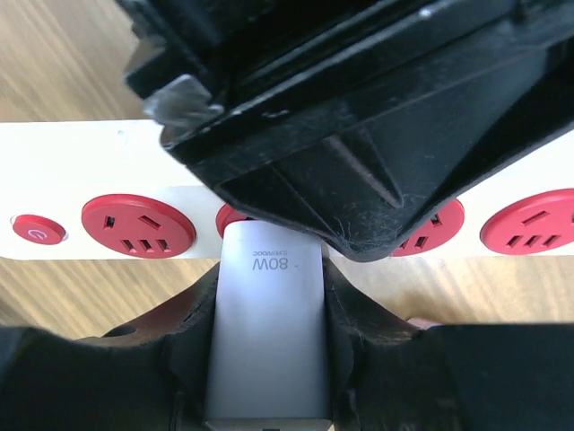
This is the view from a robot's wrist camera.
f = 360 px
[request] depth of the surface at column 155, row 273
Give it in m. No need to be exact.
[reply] 0.23 metres
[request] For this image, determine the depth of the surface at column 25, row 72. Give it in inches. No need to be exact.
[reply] 7 inches
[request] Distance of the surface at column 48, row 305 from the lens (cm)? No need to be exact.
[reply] 24 centimetres
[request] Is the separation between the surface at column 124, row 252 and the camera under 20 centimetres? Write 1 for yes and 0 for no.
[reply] 1
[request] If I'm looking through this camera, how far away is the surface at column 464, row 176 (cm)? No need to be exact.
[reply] 7 centimetres
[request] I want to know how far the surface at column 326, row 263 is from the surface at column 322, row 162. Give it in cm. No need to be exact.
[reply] 6 centimetres
